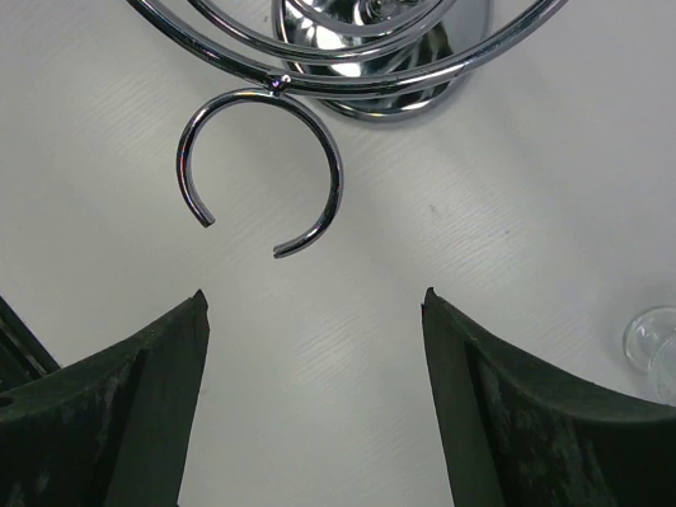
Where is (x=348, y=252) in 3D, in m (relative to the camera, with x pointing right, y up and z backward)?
(0.008, 0.001, -0.375)

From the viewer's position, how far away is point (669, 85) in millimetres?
335

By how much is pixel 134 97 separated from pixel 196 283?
146 millimetres

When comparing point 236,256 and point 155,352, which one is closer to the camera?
point 155,352

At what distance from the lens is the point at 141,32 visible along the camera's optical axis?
34.8 cm

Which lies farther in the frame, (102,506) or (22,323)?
(22,323)

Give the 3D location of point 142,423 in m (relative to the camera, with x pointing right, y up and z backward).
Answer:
(-0.038, -0.034, -0.098)

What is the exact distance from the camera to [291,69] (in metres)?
0.33

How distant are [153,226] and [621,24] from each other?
0.36 meters

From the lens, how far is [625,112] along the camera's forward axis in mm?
341

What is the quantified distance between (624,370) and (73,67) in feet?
1.54

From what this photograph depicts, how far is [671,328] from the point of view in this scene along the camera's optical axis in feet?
1.21

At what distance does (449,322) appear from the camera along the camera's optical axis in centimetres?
11.8

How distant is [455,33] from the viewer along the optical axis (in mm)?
316

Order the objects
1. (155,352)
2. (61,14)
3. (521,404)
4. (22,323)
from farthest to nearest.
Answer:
(22,323)
(61,14)
(155,352)
(521,404)

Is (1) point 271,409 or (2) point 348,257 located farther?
(1) point 271,409

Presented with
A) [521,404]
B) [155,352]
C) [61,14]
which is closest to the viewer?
[521,404]

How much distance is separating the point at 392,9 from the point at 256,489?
1.269 feet

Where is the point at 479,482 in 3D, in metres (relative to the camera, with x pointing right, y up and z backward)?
(0.026, -0.042, -0.092)

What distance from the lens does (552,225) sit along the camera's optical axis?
0.36 meters

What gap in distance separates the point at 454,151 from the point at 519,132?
0.05 metres

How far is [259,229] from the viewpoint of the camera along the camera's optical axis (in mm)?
375

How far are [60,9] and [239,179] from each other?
0.575ft
